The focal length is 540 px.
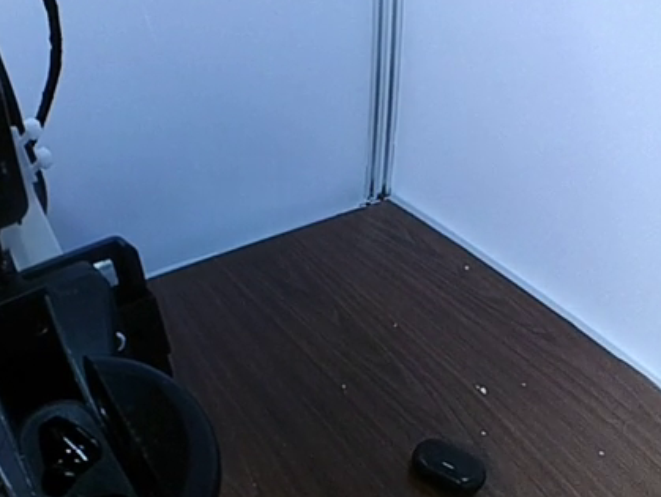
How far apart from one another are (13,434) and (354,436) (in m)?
0.390

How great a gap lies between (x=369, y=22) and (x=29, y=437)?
76.8 centimetres

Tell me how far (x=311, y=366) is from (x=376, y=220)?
0.314 m

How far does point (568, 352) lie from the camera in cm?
56.6

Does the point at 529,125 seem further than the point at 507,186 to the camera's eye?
No

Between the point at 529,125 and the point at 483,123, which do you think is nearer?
the point at 529,125

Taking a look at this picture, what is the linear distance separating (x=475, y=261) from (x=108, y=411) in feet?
2.153

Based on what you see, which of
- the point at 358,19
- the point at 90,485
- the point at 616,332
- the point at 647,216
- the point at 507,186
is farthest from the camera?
the point at 358,19

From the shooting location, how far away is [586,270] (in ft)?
1.996

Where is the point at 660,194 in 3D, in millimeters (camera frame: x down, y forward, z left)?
(-61, 503, -357)

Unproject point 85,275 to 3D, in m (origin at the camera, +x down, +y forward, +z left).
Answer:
(0.008, 0.157, 0.077)

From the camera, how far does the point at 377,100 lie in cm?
81.9

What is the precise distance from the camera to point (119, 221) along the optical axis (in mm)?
661

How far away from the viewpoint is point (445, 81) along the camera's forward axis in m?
0.718

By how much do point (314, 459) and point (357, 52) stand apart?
58.0cm

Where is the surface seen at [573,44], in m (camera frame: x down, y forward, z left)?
(-0.231, 0.539, -0.279)

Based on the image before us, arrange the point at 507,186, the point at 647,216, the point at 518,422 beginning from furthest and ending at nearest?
1. the point at 507,186
2. the point at 647,216
3. the point at 518,422

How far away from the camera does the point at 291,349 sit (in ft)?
1.826

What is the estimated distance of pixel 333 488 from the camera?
1.370 ft

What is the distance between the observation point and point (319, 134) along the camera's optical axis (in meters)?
0.800

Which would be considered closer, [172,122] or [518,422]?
[518,422]

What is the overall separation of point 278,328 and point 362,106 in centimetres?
40.7

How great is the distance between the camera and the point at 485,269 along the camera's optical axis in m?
0.698
